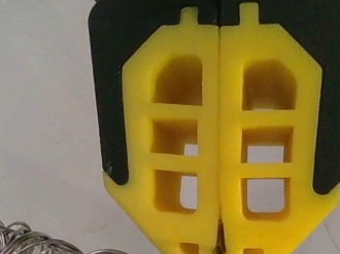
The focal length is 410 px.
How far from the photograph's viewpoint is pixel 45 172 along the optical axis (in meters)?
0.308

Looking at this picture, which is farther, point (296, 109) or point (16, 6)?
point (16, 6)

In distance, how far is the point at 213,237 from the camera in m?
0.087

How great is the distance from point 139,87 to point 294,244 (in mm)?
47

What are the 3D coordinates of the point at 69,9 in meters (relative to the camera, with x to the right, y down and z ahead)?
(-0.096, -0.113, 0.411)

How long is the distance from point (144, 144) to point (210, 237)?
0.98 inches

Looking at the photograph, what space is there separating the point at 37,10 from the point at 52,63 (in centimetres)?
7.9

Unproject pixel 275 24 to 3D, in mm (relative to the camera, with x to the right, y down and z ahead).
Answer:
(20, -20, 78)

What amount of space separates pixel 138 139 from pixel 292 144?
32 mm

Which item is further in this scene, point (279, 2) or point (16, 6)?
point (16, 6)

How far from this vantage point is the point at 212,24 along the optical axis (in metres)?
0.081

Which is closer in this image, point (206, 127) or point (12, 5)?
point (206, 127)

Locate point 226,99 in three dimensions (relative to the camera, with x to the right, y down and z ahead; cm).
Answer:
(1.1, -0.5, 8.1)

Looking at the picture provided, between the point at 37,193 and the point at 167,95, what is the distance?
23.3 centimetres

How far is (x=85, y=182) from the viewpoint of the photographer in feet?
0.971

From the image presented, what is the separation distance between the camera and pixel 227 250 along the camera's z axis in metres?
0.087

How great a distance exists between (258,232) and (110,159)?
3.6cm

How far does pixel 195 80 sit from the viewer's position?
3.61 inches

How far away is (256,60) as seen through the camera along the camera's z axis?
7.9 centimetres

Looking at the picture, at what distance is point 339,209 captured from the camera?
0.809ft

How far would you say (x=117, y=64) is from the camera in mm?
86
